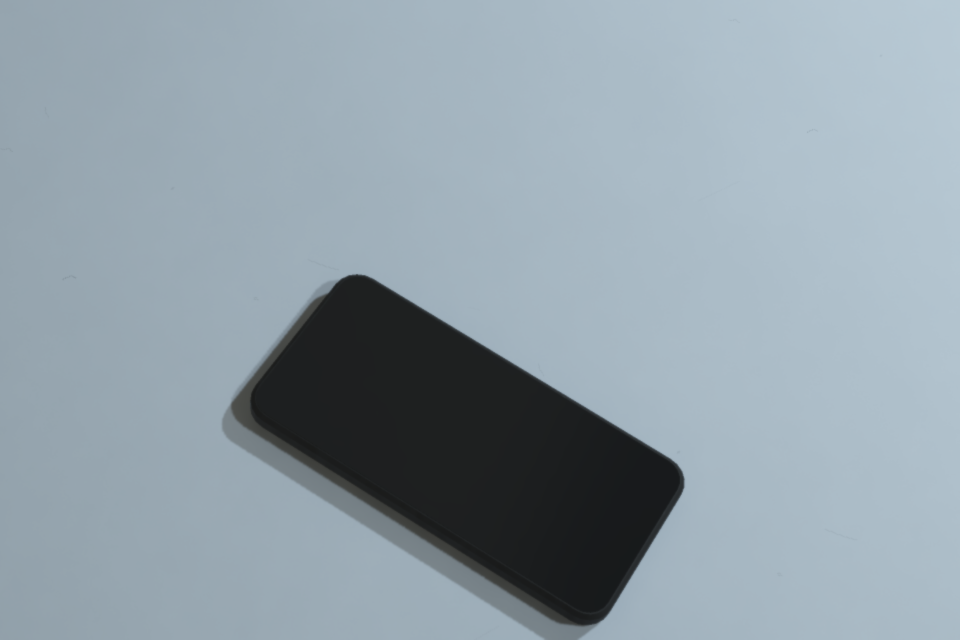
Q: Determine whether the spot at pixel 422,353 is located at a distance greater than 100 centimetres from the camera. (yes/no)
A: no
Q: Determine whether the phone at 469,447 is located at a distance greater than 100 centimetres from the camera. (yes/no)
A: no
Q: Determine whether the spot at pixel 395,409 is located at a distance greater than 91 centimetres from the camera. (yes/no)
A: no
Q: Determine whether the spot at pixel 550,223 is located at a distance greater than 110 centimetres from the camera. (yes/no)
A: no
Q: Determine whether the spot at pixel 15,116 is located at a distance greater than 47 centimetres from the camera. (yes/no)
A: yes
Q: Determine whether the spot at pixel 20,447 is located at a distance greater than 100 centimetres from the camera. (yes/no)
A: no
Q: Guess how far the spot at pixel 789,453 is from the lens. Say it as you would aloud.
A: sixty-three centimetres
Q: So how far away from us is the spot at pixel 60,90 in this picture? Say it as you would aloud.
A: sixty-six centimetres
